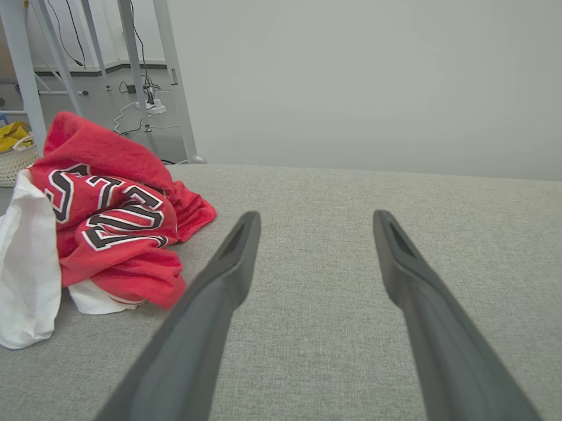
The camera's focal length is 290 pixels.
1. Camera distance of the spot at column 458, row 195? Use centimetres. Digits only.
37.2
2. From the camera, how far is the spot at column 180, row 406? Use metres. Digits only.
0.057
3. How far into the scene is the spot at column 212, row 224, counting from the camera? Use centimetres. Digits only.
33.6
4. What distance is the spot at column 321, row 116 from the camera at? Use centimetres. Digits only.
62.9
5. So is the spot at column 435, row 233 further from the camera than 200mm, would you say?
Yes.
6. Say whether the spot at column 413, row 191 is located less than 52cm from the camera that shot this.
Yes.
